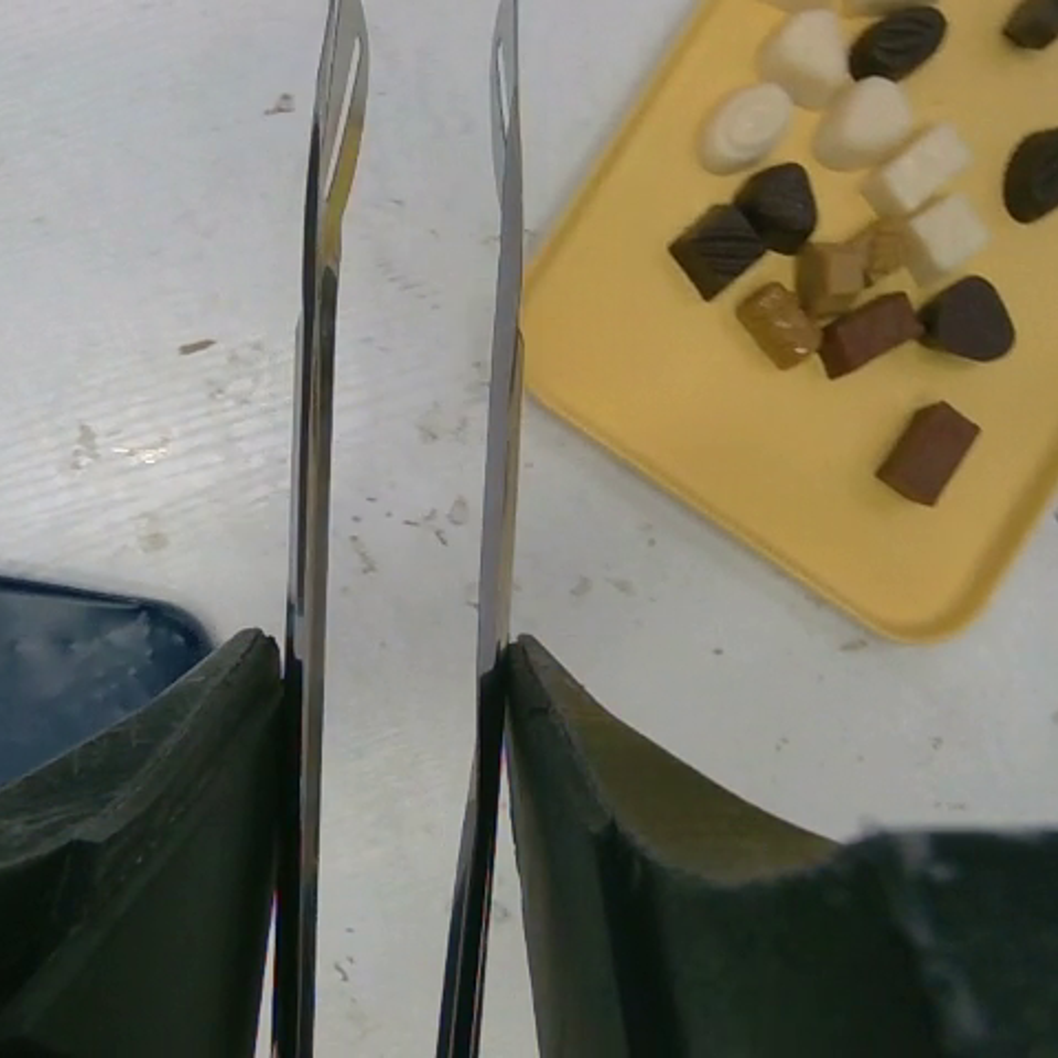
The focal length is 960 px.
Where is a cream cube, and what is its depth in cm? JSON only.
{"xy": [898, 188], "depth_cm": 35.3}
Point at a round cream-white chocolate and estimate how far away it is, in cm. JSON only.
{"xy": [748, 122], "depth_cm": 34.6}
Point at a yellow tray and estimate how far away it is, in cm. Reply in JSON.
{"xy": [761, 439], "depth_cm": 36.6}
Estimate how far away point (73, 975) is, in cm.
6.2
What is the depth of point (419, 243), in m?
0.35
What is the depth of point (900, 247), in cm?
35.6
